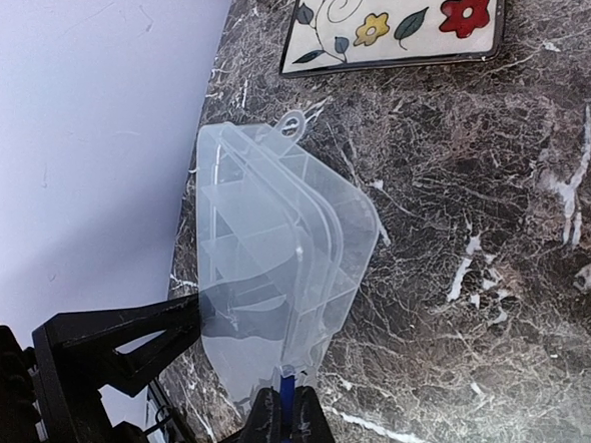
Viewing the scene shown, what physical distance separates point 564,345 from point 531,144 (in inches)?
3.98

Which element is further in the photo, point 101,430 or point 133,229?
point 133,229

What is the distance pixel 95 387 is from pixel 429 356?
18.1 cm

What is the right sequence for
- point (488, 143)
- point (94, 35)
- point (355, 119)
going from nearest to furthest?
point (488, 143), point (355, 119), point (94, 35)

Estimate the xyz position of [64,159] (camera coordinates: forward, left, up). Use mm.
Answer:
(419, 337, 92)

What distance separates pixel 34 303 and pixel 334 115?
1.631 feet

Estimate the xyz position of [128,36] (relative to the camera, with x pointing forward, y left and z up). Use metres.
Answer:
(0.444, 0.261, 0.294)

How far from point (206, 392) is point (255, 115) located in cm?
32.9

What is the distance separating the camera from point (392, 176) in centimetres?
21.7

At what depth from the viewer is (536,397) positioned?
0.125m

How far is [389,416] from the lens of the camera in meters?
0.189

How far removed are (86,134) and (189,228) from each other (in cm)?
21.5

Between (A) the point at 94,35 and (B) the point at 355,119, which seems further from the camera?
(A) the point at 94,35

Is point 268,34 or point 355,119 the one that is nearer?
point 355,119

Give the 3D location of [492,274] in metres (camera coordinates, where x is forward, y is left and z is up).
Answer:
(0.157, -0.103, -0.027)

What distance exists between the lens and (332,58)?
0.826 feet

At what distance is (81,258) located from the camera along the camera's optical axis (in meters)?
0.452

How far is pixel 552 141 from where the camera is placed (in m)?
0.138

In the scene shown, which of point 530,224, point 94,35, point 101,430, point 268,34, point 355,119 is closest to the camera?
point 101,430

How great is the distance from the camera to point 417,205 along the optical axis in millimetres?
200

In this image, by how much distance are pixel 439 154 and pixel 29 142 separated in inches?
20.09

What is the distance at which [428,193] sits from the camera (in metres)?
0.194

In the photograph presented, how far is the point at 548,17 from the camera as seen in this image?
13.5 centimetres
